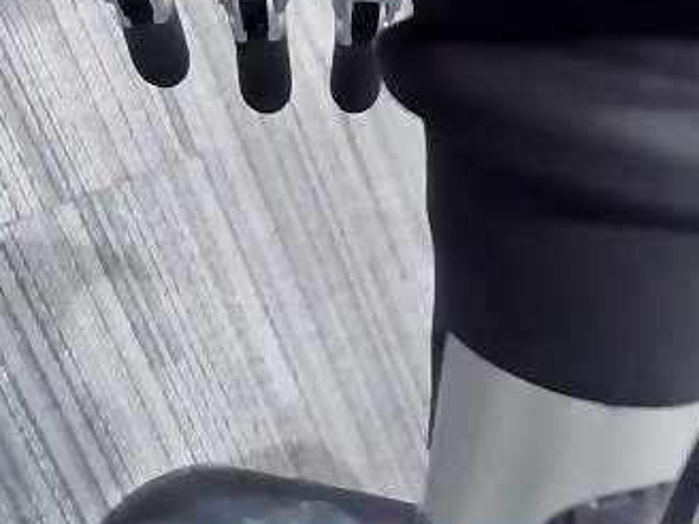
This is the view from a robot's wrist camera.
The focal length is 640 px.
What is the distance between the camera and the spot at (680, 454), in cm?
Around 7.7 cm.
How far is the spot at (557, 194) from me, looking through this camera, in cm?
Around 5.9 cm.
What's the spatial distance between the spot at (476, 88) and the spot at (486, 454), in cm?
Around 4.6 cm.
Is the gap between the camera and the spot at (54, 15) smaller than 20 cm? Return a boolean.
False
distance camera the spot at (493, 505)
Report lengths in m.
Around 0.085 m.
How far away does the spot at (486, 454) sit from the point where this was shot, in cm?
Around 8.1 cm.
